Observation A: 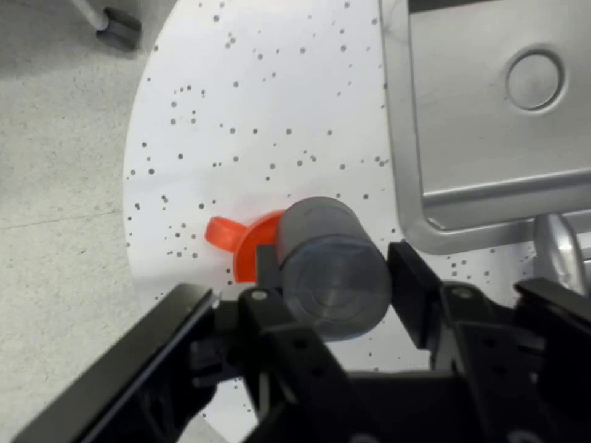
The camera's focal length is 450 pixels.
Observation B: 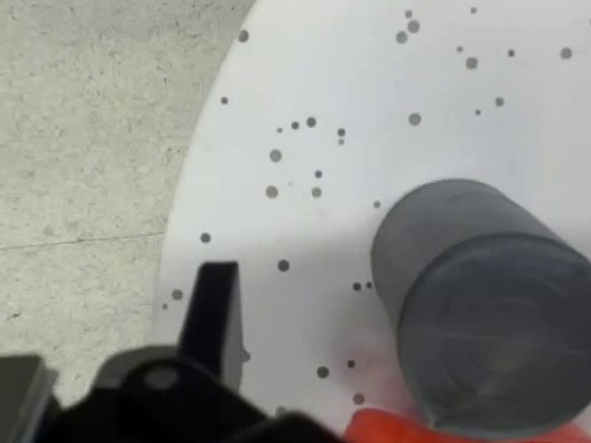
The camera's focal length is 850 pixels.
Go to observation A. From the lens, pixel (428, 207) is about 30.8 centimeters away.
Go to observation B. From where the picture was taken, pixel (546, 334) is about 15.3 centimeters away.
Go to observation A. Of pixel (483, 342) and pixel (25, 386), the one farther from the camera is pixel (25, 386).
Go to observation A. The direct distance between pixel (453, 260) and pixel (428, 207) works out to 4.4 centimeters.
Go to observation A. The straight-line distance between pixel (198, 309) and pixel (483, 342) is 6.5 centimeters.
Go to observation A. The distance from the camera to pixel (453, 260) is 27.9 centimeters.
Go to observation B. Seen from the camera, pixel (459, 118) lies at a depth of 21.1 centimeters.
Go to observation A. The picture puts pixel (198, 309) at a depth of 11.2 centimeters.
